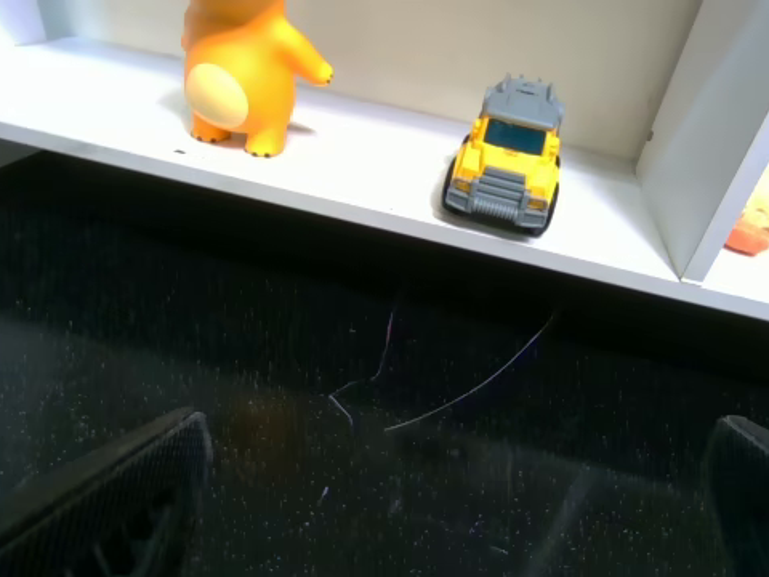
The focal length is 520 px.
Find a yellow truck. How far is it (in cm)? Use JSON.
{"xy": [499, 189], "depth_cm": 27.5}
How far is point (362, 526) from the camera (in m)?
0.242
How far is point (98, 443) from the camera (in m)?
0.255
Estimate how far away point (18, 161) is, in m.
0.464
